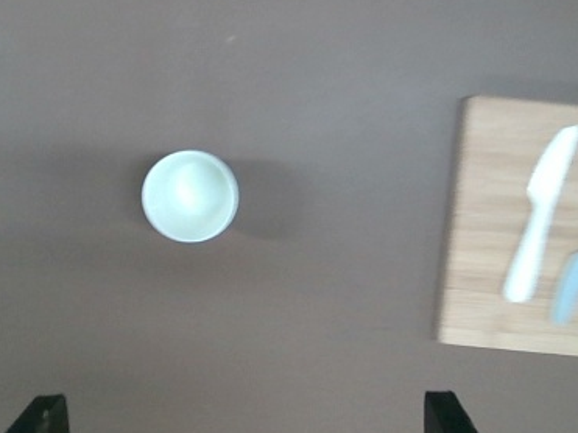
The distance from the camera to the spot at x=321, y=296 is 59.5 cm.
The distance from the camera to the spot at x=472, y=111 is 56.2 cm.
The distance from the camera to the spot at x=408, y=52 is 56.6 cm.
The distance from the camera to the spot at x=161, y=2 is 55.6 cm.
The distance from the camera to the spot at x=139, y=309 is 59.4 cm.
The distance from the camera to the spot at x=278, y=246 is 58.9 cm.
